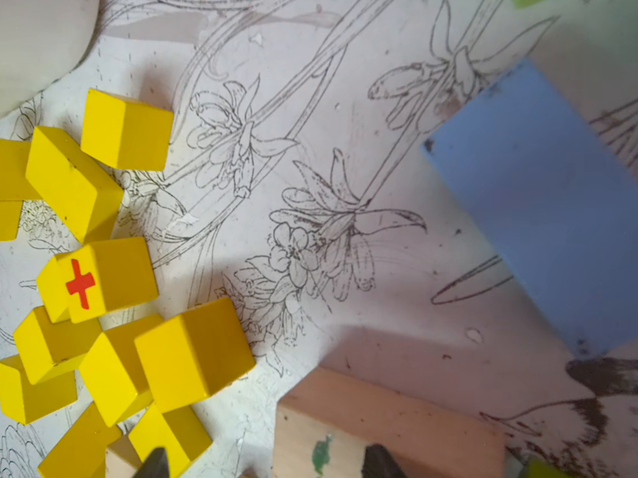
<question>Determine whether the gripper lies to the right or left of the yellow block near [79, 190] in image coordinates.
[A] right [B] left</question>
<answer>[A] right</answer>
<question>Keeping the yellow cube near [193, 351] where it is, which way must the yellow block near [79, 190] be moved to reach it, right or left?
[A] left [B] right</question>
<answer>[B] right</answer>
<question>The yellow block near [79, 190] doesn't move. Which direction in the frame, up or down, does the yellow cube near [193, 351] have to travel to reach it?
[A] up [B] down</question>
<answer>[A] up</answer>
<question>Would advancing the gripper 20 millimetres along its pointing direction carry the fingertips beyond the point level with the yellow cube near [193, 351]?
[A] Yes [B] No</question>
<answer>[B] No</answer>
